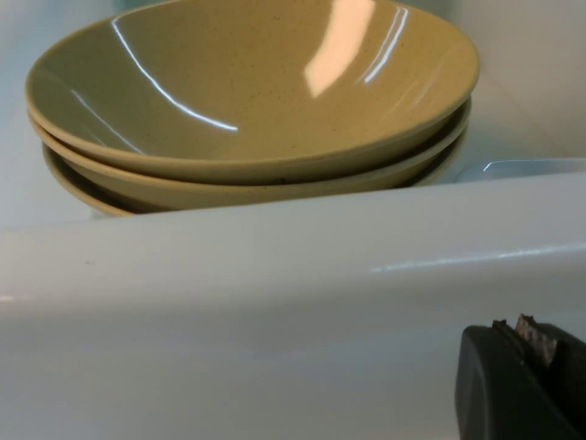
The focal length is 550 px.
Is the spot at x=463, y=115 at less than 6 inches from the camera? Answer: No
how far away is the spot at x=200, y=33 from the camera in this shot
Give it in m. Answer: ~0.365 metres
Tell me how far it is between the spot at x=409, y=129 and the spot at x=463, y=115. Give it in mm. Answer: ~56 millimetres
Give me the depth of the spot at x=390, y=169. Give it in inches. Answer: ~8.7 inches
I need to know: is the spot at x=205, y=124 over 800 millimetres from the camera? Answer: No
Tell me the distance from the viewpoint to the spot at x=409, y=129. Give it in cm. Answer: ~21.4 centimetres
